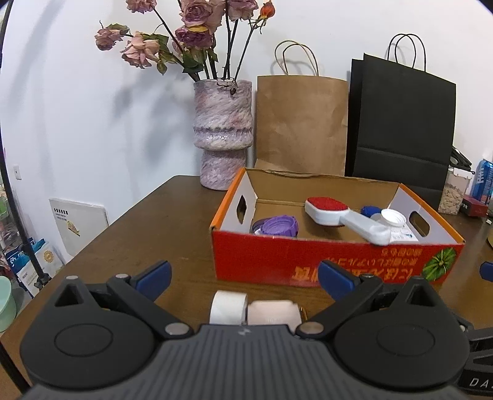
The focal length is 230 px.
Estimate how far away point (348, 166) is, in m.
0.472
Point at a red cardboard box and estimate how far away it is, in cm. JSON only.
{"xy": [265, 258], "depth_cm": 23.4}
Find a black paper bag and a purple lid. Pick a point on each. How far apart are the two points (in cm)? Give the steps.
Black paper bag: at (400, 122), depth ≈ 37.7 cm
Purple lid: at (277, 226), depth ≈ 32.7 cm
Gap across the image ≈ 34.3 cm
Depth gap = 37.7 - 32.7 = 5.0 cm
Total distance = sqrt(gap across the image^2 + depth gap^2) = sqrt(34.3^2 + 5.0^2) = 34.7 cm
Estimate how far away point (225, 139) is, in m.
0.449
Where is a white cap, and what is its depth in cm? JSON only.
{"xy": [228, 309], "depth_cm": 17.0}
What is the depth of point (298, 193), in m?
0.439
